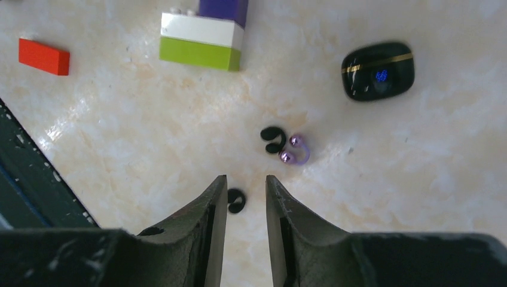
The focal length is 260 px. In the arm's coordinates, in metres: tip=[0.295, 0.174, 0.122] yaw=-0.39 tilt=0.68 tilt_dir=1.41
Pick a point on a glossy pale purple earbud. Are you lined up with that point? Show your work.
Glossy pale purple earbud: pixel (287, 156)
Spot straight below the gripper: (268, 145)
Offset right in the image ≈ 0.019 m
Offset up in the image ≈ -0.009 m
Image right, in the arm's axes = (cos(yaw), sin(yaw)) = (cos(-0.39), sin(-0.39)) = (0.925, -0.380)
Image up, in the arm's axes = (-sin(yaw), cos(yaw)) = (0.380, 0.925)
Move = offset right × image right + offset up × image up = 0.019 × (0.925, -0.380) + (-0.009) × (0.380, 0.925) = (0.014, -0.016) m
New position = tip + move = (0.295, 0.174) + (0.014, -0.016) = (0.309, 0.158) m
Length of the move = √(0.014² + (-0.016)²) = 0.021 m
Lined up (within 0.02 m)? 0.021 ≥ 0.02, so no
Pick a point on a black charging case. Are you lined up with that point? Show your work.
Black charging case: pixel (377, 66)
Spot straight below the gripper: (268, 145)
Offset right in the image ≈ 0.086 m
Offset up in the image ≈ 0.071 m
Image right, in the arm's axes = (cos(yaw), sin(yaw)) = (cos(-0.39), sin(-0.39)) = (0.925, -0.380)
Image up, in the arm's axes = (-sin(yaw), cos(yaw)) = (0.380, 0.925)
Move = offset right × image right + offset up × image up = 0.086 × (0.925, -0.380) + 0.071 × (0.380, 0.925) = (0.107, 0.033) m
New position = tip + move = (0.295, 0.174) + (0.107, 0.033) = (0.402, 0.207) m
Length of the move = √(0.107² + 0.033²) = 0.112 m
Lined up (within 0.02 m)? 0.112 ≥ 0.02, so no
